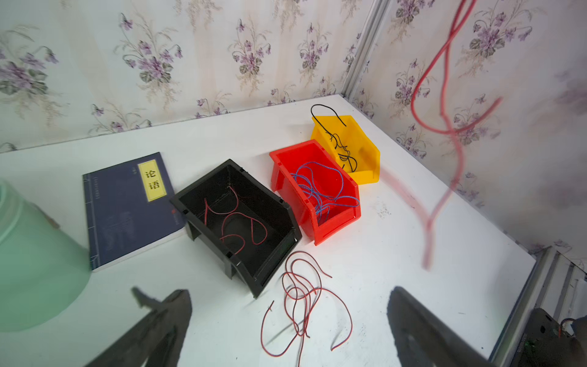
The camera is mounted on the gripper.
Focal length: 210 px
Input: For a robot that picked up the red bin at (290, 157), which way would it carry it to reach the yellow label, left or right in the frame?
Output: Left.
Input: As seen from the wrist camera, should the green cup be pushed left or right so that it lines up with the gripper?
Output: Right.
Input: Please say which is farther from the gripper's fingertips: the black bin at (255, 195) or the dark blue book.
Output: The dark blue book.
